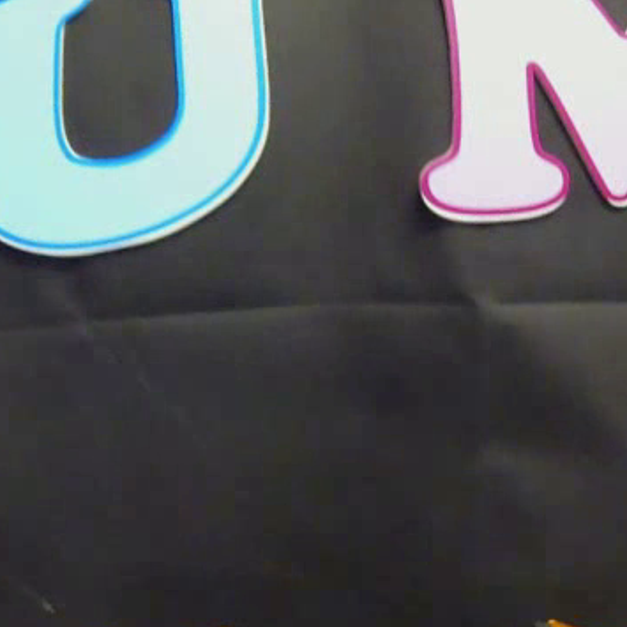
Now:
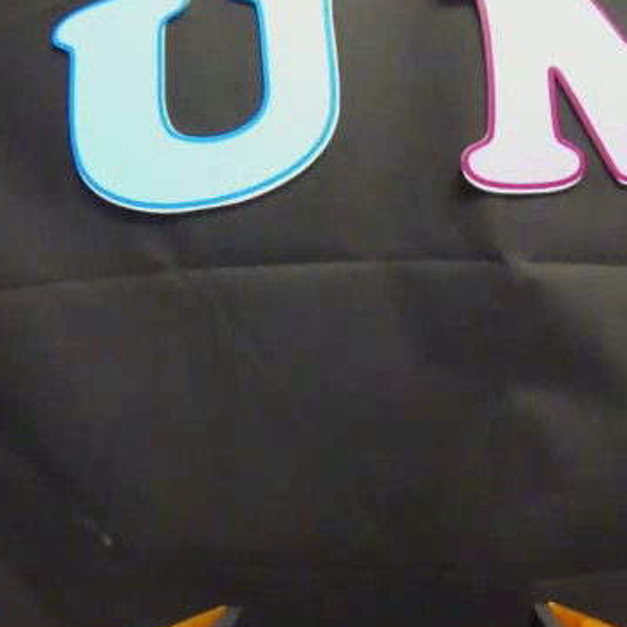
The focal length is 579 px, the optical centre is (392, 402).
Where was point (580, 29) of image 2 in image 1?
[564, 16]
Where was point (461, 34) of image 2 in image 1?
[420, 23]
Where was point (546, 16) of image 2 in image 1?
[524, 1]
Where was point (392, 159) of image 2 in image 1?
[336, 181]
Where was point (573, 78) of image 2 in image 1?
[555, 76]
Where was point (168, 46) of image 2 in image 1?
[66, 50]
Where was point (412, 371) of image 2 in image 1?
[367, 431]
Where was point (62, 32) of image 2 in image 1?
out of view
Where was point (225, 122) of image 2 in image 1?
[133, 140]
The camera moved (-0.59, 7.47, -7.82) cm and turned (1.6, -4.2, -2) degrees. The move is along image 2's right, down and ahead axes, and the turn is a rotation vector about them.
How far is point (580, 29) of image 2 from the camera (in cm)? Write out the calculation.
Same point in image 1: (564, 16)
Lens distortion: too large to triangulate
Estimated depth: about 43.3 cm
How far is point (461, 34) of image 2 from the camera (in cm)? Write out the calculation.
Same point in image 1: (420, 23)
Lens distortion: too large to triangulate
Estimated depth: about 44.1 cm
